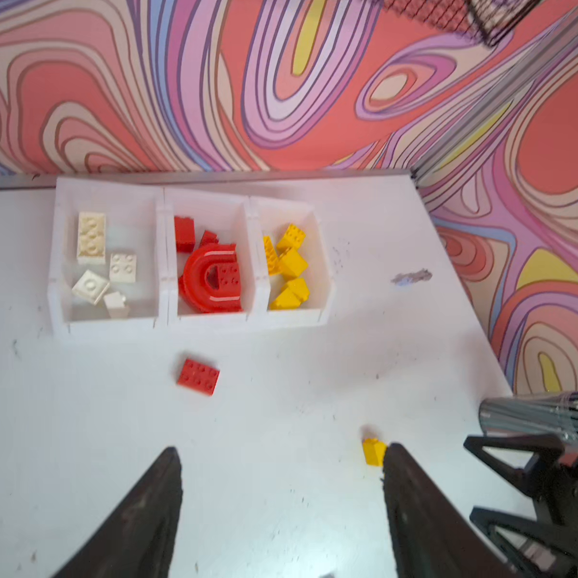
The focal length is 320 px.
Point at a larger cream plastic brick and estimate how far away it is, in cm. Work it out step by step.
Pixel: (91, 221)
Edges: (91, 212), (91, 264)
Size in the image = 264 − 212 = 52 px
Real size ≈ 7.0 cm
Depth = focal length × real size / size in the image = 320 × 7.0 / 52 = 43.1 cm
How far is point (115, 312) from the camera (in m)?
0.42
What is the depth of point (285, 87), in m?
0.50
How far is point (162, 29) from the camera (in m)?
0.37
